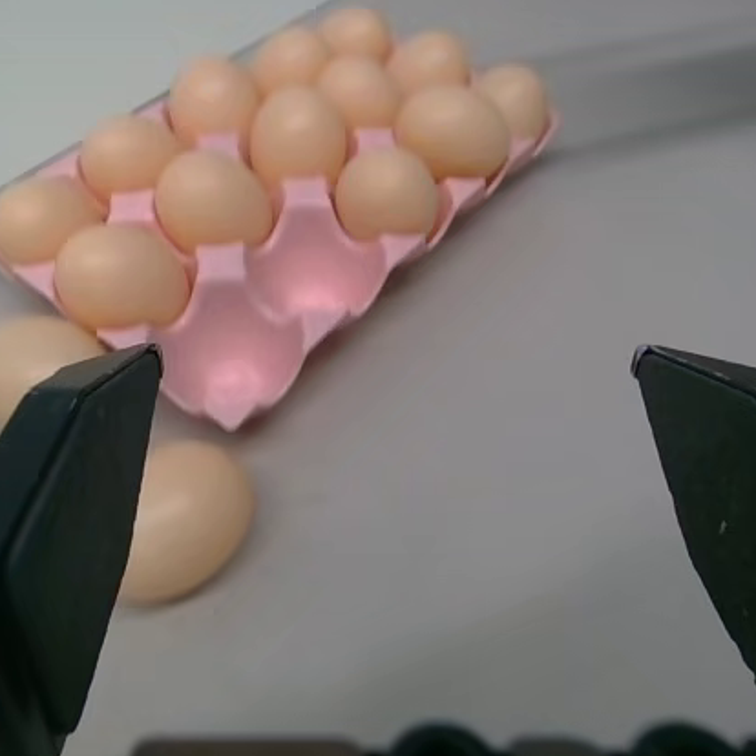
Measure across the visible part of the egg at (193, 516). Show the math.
True size: about 4.2 cm
Edge pixels: (177, 597), (208, 445)
Apparent size = sqrt((208 - 177)^2 + (597 - 445)^2) = 155 px
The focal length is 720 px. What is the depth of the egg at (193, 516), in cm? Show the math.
Depth = focal length * true size / apparent size = 720 * 4.2 / 155 = 19.5 cm
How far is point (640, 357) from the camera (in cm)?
10.3
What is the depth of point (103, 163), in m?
0.271
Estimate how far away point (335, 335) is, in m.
0.277
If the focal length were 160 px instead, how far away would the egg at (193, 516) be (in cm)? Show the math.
Depth = focal length * true size / apparent size = 160 * 4.2 / 155 = 4.3 cm
